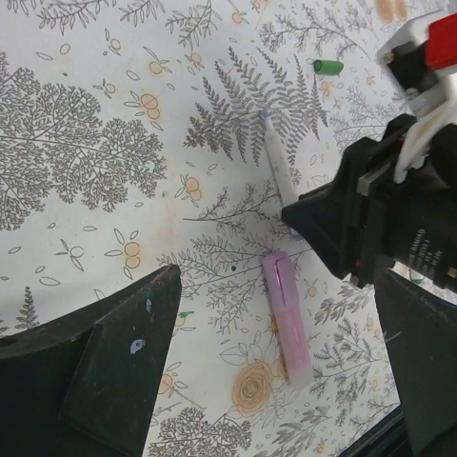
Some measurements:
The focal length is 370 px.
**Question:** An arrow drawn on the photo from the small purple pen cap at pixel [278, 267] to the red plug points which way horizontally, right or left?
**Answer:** right

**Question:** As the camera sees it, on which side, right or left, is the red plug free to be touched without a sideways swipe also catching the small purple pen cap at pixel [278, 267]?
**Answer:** right

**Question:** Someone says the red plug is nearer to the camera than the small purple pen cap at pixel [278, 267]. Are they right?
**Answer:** yes

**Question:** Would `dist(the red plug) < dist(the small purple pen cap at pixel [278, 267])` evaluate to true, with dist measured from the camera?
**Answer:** yes

